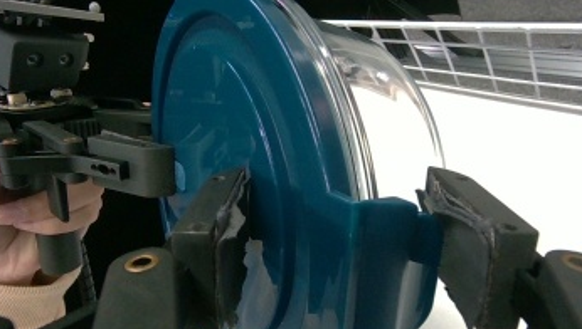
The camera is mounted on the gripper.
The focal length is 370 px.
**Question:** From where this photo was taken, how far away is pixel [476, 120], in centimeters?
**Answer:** I'd say 43.1 centimeters.

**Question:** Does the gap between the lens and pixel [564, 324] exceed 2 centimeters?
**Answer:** Yes

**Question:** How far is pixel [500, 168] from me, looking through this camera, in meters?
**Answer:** The depth is 0.383 meters.

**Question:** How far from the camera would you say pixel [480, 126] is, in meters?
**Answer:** That's 0.424 meters.

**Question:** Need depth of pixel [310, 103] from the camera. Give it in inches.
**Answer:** I'd estimate 3.0 inches.

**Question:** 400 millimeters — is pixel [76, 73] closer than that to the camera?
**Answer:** Yes

